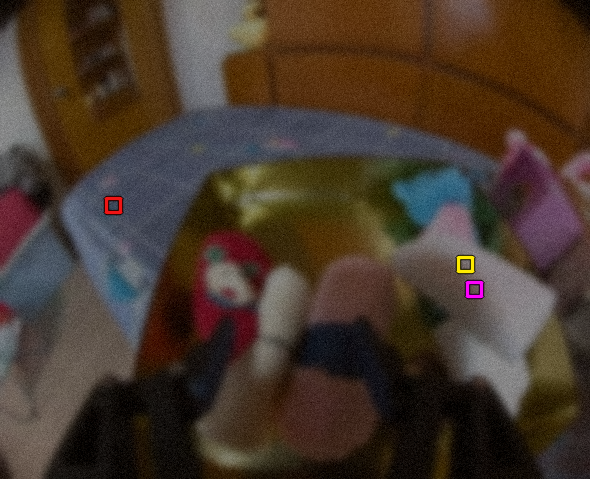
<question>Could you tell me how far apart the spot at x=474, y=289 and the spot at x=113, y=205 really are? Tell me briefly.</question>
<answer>About 44 centimeters.</answer>
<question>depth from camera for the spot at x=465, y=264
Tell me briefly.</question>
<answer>Roughly 10 centimeters.</answer>
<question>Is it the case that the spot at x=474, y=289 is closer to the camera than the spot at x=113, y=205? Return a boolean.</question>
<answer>True</answer>
